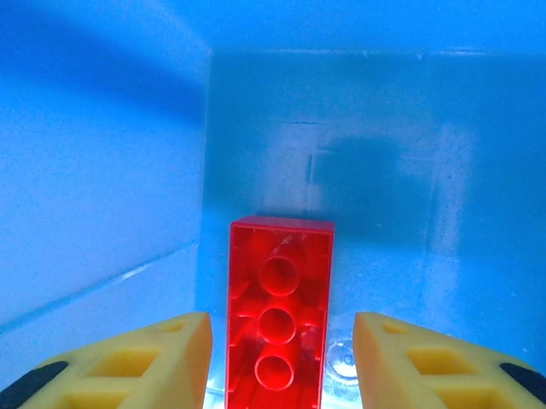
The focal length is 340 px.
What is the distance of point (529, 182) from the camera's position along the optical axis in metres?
0.102

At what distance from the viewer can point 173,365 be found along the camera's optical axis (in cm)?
6.4

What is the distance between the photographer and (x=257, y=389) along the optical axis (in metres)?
0.110

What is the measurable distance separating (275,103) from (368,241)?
0.188 feet

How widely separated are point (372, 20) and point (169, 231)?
8.6 cm

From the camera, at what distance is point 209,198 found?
125 millimetres

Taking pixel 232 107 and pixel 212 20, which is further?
pixel 232 107

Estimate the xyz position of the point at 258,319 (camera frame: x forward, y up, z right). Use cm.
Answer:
(10.6, -3.6, -0.6)

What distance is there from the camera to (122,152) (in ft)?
0.274

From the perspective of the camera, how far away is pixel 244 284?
10.6cm

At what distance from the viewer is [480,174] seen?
0.105m

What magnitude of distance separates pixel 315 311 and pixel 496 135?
78mm

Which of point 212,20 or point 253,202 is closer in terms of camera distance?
point 212,20

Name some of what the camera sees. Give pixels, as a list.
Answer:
- tray (102, 169)

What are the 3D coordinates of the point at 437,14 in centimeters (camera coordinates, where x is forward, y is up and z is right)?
(8.4, 4.8, 4.0)

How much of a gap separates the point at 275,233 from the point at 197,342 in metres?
0.038

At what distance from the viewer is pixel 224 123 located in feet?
0.391
